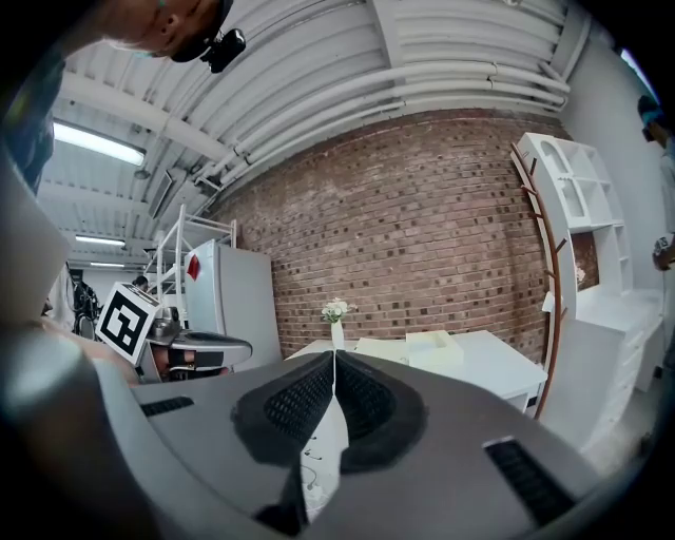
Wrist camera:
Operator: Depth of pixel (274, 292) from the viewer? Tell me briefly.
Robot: The distance from the camera to pixel (274, 292) is 1373mm.
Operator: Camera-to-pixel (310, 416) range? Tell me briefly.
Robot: Pixel (310, 416) sits 70mm from the camera.
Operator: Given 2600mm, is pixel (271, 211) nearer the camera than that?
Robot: Yes.
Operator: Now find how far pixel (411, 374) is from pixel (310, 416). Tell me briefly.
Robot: The Euclidean distance from pixel (310, 416) to pixel (411, 374) measures 60mm.
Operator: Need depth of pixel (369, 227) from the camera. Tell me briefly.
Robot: The image puts pixel (369, 227) at a depth of 1084mm.
